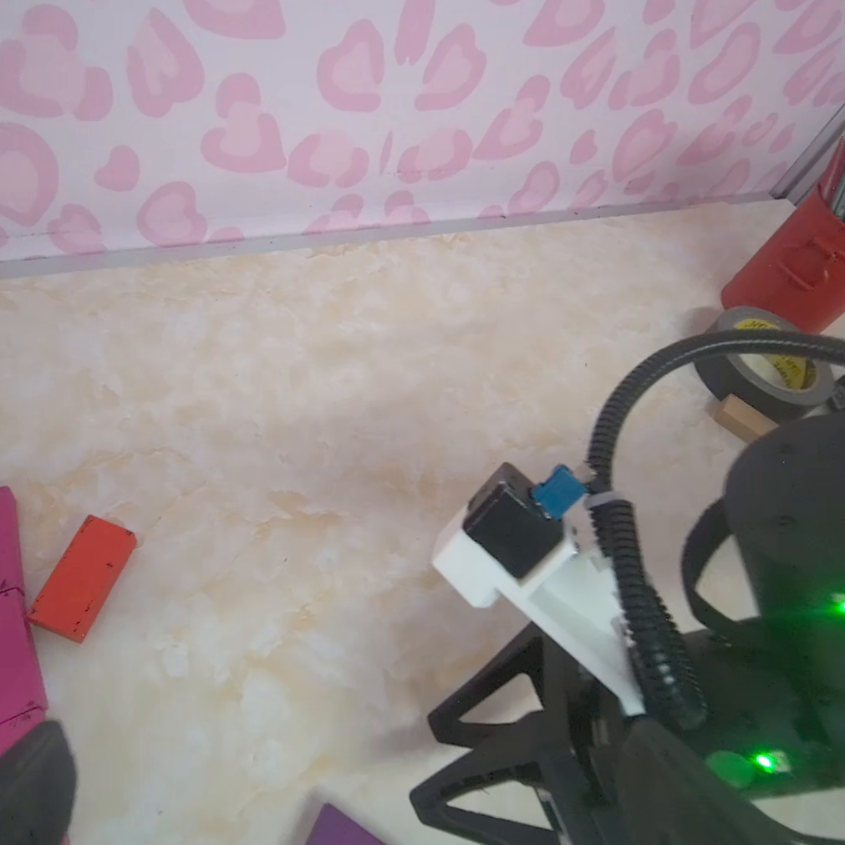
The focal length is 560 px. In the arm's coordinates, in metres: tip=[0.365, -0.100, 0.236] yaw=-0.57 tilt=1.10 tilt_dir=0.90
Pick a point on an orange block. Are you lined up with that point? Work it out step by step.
Orange block: at (87, 572)
Spot straight below the gripper: (262, 822)
Offset right in the picture ≈ -0.106 m
Offset up in the picture ≈ 0.108 m
Picture right, in the arm's axes = (cos(yaw), sin(yaw)) = (cos(-0.57), sin(-0.57)) = (0.842, -0.540)
Picture up, in the arm's axes = (-sin(yaw), cos(yaw)) = (0.540, 0.842)
Move = offset right · picture right + offset up · picture up = -0.106 · (0.842, -0.540) + 0.108 · (0.540, 0.842) = (-0.031, 0.148) m
Target = tip + move = (0.365, -0.100) + (-0.031, 0.148) = (0.334, 0.048) m
Distance to move = √((-0.031)² + 0.148²) = 0.151 m
Lined up (within 0.02 m)? 0.151 ≥ 0.02, so no
